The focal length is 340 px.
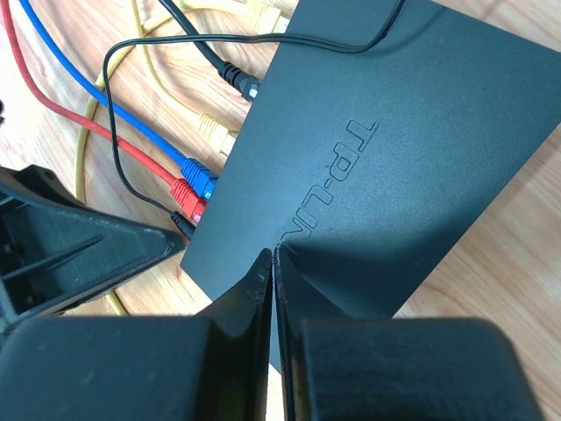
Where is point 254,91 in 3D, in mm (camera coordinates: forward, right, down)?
(156, -10, -54)

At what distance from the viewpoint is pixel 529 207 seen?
12.0cm

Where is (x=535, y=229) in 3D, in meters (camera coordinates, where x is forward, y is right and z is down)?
(0.120, 0.093, 0.007)

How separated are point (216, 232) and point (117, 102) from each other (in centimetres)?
14.5

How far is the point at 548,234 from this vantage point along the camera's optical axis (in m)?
0.119

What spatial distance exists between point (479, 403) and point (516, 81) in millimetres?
102

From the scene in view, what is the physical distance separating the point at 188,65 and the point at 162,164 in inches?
2.56

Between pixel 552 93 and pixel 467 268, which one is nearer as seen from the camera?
pixel 552 93

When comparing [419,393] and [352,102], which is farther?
[352,102]

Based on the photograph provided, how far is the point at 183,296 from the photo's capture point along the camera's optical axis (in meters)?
0.229

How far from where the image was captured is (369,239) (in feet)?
0.417

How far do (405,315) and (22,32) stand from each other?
15.57 inches

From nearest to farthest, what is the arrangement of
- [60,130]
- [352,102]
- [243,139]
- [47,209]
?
[352,102], [243,139], [47,209], [60,130]

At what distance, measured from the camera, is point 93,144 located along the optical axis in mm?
268

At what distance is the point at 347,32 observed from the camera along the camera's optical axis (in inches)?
4.80

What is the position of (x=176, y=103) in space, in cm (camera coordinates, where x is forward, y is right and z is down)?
(21.0, -6.2, -6.5)

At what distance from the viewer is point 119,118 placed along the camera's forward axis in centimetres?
24.5

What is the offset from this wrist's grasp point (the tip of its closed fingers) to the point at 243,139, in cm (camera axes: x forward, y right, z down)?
(0.5, -1.4, -5.2)

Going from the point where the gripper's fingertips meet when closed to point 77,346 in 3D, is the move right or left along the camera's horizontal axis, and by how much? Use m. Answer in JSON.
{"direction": "left", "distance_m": 0.018}

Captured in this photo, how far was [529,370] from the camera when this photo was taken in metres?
0.126

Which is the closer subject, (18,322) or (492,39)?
(492,39)

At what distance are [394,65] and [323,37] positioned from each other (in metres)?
0.030

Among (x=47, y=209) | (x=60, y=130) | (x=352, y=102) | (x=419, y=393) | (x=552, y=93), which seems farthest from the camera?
(x=60, y=130)

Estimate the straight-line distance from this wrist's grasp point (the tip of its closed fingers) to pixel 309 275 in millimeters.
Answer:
18

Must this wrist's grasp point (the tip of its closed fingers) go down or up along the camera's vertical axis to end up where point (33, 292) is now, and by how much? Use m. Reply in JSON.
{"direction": "down", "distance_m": 0.025}

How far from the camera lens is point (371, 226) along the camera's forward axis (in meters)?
0.126

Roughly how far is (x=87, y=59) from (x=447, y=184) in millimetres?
274
